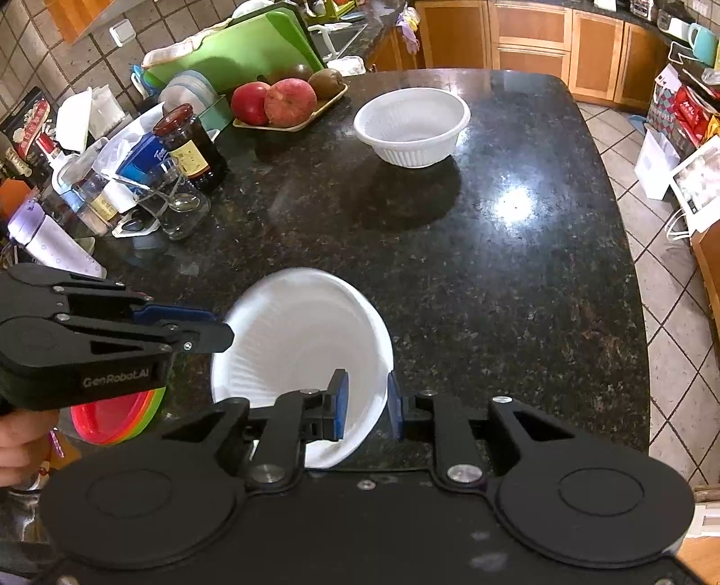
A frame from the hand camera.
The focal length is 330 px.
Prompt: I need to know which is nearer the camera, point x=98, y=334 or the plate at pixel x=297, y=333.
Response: Point x=98, y=334.

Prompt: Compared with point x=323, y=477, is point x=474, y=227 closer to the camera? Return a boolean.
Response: False

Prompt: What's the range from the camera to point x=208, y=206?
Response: About 42.0 cm.

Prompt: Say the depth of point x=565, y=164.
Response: About 32.3 cm.

